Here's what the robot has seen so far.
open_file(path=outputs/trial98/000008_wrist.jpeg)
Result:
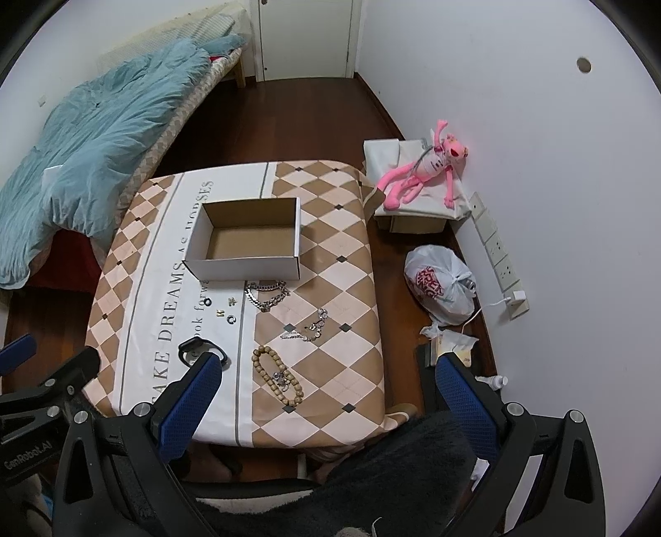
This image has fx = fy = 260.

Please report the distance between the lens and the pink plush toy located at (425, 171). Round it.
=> approximately 87 cm
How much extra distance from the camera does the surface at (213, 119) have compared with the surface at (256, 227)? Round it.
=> approximately 105 cm
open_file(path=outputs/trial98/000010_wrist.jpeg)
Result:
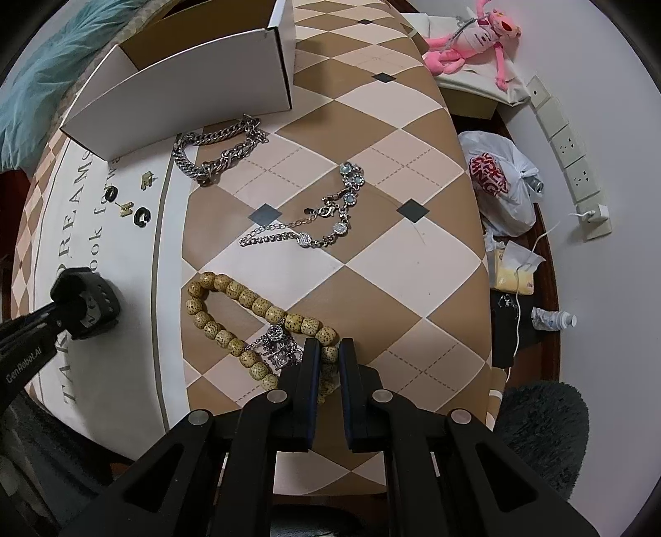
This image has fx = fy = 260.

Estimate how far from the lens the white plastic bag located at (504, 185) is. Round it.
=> approximately 43 cm
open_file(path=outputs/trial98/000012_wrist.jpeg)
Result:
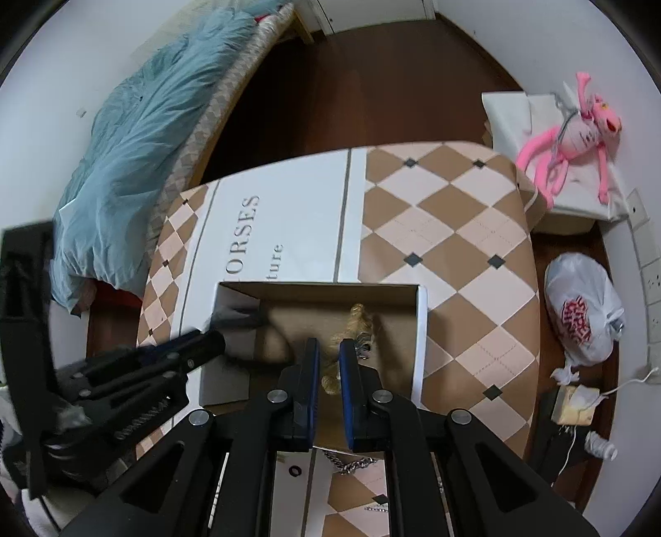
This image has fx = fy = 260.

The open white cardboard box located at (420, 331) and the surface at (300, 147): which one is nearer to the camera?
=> the open white cardboard box located at (420, 331)
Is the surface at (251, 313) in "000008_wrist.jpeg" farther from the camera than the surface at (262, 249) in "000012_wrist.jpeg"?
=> yes
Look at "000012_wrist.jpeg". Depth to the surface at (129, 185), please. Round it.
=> approximately 38 cm
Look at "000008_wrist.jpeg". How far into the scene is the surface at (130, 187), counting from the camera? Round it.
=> approximately 55 cm
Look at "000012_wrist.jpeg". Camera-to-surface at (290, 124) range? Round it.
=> approximately 108 cm
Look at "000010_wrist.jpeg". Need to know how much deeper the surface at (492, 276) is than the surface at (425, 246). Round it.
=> approximately 38 cm
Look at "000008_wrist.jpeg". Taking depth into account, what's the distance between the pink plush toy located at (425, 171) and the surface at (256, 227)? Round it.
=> approximately 71 cm
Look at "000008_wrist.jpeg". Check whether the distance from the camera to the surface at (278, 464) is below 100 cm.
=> yes
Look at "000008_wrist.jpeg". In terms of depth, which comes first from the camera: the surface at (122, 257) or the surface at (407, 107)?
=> the surface at (122, 257)
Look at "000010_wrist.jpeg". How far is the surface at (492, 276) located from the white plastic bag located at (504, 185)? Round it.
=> approximately 21 cm
